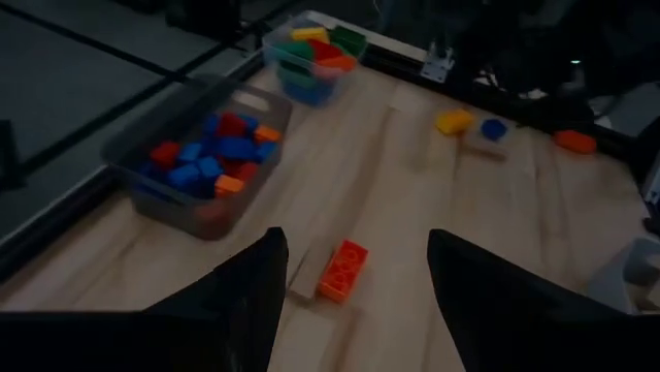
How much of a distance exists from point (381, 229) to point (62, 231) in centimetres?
35.2

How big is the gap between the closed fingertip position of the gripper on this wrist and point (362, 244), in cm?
30.1

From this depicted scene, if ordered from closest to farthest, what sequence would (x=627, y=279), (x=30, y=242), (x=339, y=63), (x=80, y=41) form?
(x=30, y=242), (x=627, y=279), (x=339, y=63), (x=80, y=41)

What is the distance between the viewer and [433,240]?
0.10 metres

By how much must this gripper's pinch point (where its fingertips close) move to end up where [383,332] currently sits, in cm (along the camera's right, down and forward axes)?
(4.1, 12.6, 22.8)

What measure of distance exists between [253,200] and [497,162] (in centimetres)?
41.6

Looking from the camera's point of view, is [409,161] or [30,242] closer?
[30,242]

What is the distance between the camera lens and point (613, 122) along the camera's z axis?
71.8cm

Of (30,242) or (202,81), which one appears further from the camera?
(202,81)

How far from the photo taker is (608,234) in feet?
1.65

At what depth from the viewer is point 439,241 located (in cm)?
9.7

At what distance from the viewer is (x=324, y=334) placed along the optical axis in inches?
12.81

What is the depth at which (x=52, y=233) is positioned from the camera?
13.12 inches

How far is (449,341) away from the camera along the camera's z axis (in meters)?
0.34

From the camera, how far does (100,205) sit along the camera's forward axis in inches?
14.73

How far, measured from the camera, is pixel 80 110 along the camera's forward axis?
63.13 inches

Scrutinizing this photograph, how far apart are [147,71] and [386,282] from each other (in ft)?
6.76

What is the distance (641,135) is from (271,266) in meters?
0.82

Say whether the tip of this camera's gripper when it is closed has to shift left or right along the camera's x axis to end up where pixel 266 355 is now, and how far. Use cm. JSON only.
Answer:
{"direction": "left", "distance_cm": 2.6}

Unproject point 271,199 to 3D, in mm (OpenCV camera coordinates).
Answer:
(-77, 13, 425)

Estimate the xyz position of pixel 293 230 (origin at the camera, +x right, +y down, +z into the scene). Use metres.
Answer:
(-0.047, 0.050, 0.400)

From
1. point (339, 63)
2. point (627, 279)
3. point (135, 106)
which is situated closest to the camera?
point (627, 279)

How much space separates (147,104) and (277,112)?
158.5cm

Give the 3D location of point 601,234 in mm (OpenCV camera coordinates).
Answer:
(408, 68, 500)

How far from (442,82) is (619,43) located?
1.096 feet

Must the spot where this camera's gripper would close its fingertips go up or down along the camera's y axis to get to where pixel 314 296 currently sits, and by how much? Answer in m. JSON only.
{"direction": "down", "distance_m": 0.091}

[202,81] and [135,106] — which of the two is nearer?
[202,81]
